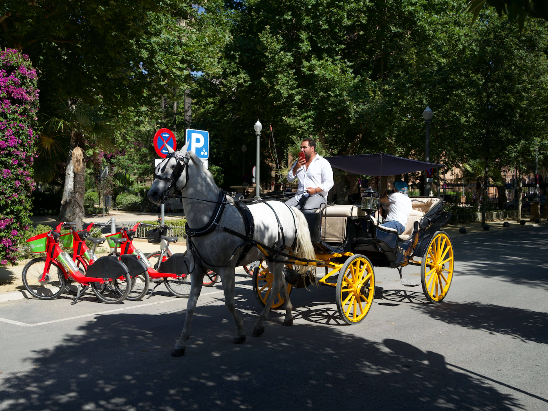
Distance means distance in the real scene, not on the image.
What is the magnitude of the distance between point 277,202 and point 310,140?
1195 millimetres

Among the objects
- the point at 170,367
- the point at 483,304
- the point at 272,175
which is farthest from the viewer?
the point at 272,175

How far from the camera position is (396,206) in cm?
813

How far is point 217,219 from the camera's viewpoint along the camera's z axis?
5465 mm

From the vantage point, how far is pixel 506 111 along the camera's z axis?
22.3 m

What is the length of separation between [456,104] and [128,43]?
14.2 metres

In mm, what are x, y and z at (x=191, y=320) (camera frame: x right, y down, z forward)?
(-983, 1374, 5459)

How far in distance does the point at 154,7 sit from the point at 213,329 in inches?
426

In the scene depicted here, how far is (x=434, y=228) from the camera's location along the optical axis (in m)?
8.58

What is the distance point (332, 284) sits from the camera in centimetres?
716

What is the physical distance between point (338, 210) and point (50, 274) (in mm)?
5558

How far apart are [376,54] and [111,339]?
83.6 ft

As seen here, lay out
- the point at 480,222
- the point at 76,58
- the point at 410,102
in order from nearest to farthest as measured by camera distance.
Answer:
the point at 76,58 < the point at 410,102 < the point at 480,222

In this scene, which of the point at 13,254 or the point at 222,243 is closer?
the point at 222,243

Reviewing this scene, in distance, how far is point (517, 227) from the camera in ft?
84.8

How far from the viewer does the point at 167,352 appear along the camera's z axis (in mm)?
5415

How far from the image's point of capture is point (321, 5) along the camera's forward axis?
2422 centimetres

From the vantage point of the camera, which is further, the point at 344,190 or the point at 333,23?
the point at 344,190

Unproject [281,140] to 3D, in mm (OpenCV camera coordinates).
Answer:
(441, -3924, 27638)

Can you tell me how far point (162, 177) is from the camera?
516 centimetres

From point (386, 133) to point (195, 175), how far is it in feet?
59.8

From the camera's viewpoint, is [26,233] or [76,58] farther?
[76,58]

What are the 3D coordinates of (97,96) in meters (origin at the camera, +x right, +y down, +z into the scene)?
(-6.31, -3.90, 16.23)
